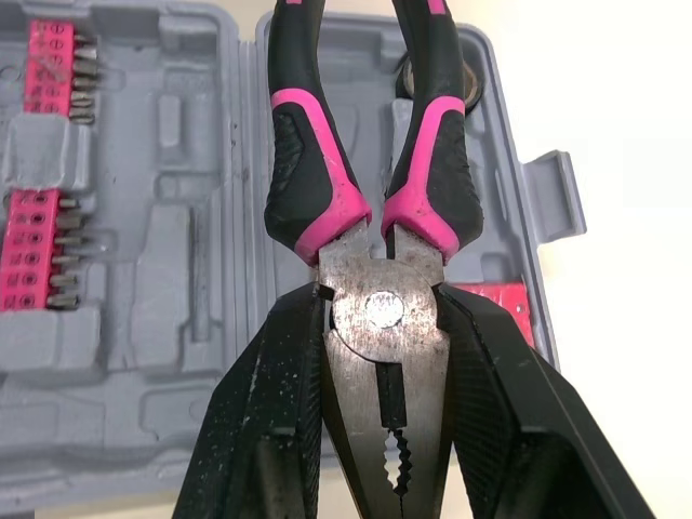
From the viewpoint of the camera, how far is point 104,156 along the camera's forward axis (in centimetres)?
18.0

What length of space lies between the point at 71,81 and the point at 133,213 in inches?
2.41

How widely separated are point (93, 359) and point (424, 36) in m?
0.149

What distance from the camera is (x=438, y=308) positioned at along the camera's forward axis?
3.27 inches

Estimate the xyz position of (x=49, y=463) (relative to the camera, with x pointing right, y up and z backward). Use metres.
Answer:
(-0.103, -0.070, -0.144)

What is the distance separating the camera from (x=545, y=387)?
0.060 metres

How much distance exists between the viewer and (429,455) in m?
0.079

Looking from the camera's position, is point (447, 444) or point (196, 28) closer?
point (447, 444)

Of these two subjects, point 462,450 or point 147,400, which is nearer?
point 462,450

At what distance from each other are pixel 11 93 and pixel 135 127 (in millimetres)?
54

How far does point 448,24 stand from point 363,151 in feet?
0.333

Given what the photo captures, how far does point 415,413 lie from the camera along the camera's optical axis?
78mm

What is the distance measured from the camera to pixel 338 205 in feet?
0.278

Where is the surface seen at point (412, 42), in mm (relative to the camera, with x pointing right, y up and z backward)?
(16, 54, -104)

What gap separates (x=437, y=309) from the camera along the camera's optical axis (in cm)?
8.3

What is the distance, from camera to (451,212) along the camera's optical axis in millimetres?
87

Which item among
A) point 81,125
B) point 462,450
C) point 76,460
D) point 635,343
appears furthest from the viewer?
point 635,343

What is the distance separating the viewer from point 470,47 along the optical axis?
213 millimetres

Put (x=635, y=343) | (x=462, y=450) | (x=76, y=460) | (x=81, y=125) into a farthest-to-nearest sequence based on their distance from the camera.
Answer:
(x=635, y=343)
(x=81, y=125)
(x=76, y=460)
(x=462, y=450)

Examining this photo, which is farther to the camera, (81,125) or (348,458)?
(81,125)

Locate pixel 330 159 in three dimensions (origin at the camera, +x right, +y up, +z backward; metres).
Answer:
(-0.004, 0.022, -0.089)

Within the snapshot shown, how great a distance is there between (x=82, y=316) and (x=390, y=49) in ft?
0.591
